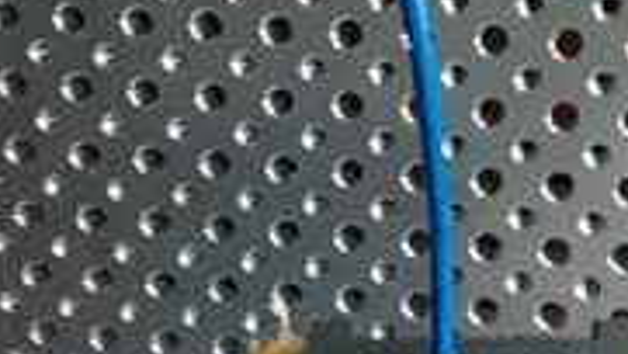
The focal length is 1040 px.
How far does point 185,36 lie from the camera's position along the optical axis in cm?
30.3

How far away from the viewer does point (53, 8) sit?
31.2 centimetres

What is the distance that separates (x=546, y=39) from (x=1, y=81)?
160 mm

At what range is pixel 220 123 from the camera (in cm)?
30.8

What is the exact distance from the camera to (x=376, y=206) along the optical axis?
305 mm

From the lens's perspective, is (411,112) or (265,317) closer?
(411,112)

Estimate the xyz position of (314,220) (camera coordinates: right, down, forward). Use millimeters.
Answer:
(0, 13, 309)

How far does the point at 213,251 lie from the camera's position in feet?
1.05

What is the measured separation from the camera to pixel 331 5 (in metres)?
0.29

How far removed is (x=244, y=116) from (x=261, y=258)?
45 mm

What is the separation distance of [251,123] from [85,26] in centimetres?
5.4

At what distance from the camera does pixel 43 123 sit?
1.068 feet

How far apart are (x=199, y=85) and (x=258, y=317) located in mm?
74

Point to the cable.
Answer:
(428,102)

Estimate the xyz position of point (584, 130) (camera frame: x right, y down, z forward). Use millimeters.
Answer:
(73, -13, 279)

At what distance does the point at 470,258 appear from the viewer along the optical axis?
0.30 m
